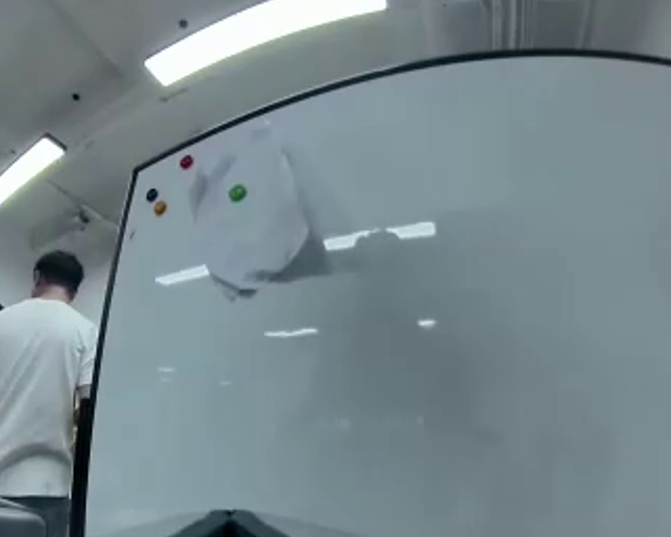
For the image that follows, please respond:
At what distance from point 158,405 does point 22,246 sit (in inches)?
171.75

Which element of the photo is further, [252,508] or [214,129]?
[214,129]

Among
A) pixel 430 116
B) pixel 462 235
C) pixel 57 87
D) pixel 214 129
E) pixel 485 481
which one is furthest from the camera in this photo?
pixel 57 87

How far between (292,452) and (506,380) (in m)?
0.271

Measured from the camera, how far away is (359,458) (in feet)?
1.118

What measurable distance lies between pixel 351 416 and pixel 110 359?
47.9 centimetres

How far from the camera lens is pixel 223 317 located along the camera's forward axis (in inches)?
18.52

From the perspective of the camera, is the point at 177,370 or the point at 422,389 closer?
the point at 422,389

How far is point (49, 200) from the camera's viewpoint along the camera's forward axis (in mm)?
2624

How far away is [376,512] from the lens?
30.7cm

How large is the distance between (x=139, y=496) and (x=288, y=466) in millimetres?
282

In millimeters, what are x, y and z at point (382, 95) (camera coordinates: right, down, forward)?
(96, -311, 588)

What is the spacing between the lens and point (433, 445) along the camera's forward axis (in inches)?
13.14

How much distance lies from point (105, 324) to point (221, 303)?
30.1cm

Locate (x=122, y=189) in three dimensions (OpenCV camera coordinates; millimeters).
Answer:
(-2151, -966, 2911)

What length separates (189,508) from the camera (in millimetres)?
336

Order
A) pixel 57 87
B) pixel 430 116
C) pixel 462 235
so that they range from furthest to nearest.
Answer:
pixel 57 87 > pixel 430 116 > pixel 462 235

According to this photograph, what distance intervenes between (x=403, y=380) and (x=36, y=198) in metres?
4.026

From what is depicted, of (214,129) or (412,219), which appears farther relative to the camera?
(214,129)

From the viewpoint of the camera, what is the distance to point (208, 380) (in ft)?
1.399

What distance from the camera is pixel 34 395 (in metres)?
0.611

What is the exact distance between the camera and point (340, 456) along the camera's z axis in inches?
13.59

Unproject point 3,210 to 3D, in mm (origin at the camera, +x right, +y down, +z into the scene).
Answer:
(-3699, -997, 2471)
